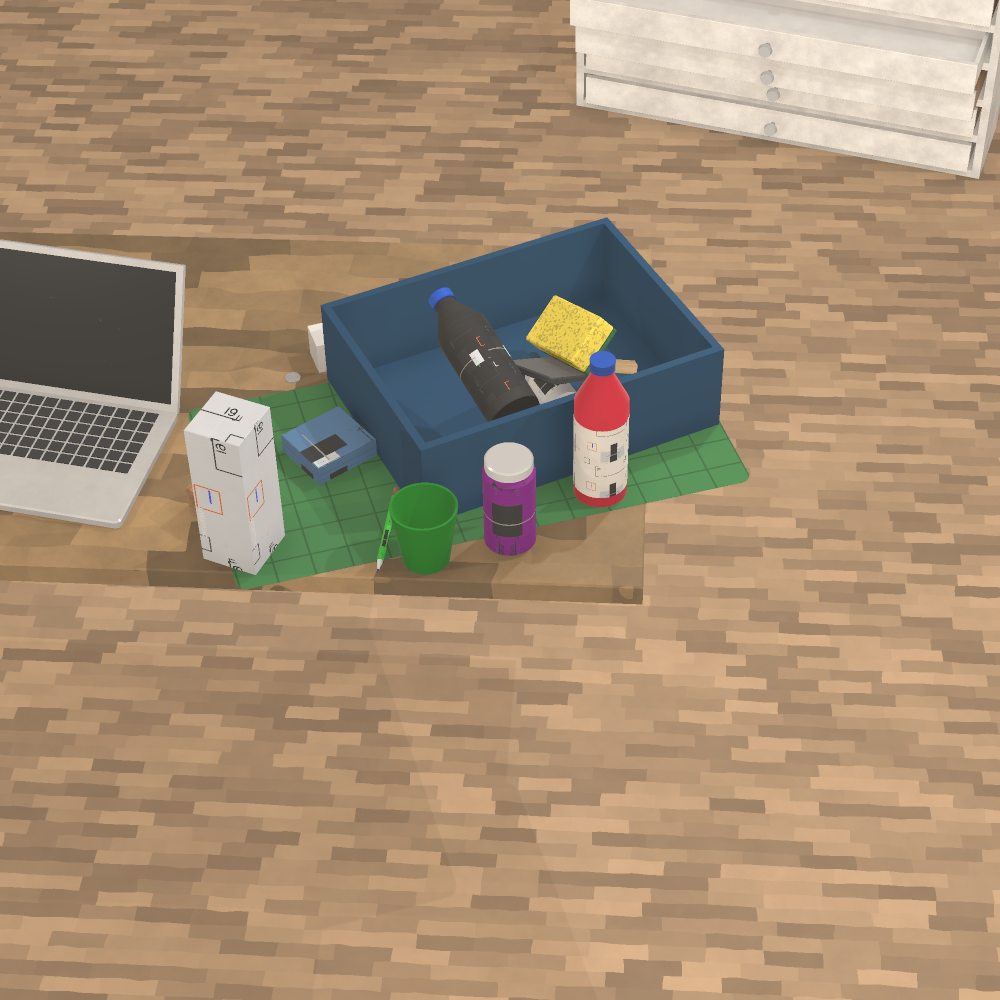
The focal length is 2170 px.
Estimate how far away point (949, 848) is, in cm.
318.3
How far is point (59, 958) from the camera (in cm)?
306.9
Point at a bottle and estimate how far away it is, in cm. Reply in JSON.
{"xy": [601, 435], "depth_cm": 250.8}
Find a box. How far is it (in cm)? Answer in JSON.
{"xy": [329, 445], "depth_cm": 263.2}
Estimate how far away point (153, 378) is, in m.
2.70
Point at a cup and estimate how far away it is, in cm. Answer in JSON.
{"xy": [424, 525], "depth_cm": 253.4}
